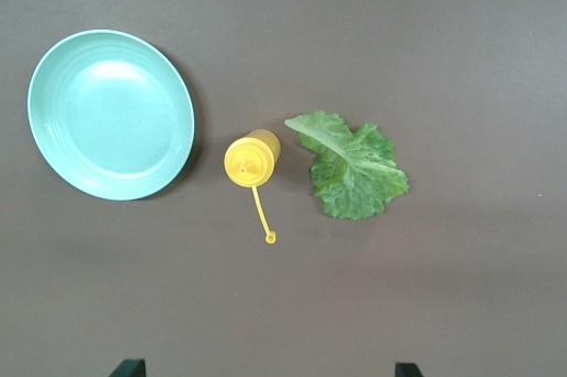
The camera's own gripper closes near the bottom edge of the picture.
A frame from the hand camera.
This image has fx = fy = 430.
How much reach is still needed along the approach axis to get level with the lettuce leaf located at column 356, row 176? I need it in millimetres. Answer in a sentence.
To be level with the lettuce leaf located at column 356, row 176, the gripper must still advance 376 millimetres.
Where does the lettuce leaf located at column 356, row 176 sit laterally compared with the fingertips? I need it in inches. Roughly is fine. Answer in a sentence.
Relative to the jaws, the side-to-side position of the lettuce leaf located at column 356, row 176 is 3 inches to the right.
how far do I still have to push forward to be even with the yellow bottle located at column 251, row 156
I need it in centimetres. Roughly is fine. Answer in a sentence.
The approach depth from the fingertips to the yellow bottle located at column 251, row 156 is about 24 centimetres.
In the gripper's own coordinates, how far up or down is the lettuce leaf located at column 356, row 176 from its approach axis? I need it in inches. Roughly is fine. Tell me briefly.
You'd move 3 inches up.
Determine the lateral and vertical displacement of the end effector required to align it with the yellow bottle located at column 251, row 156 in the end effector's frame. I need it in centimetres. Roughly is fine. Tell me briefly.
Go 3 centimetres to the left and 9 centimetres up.
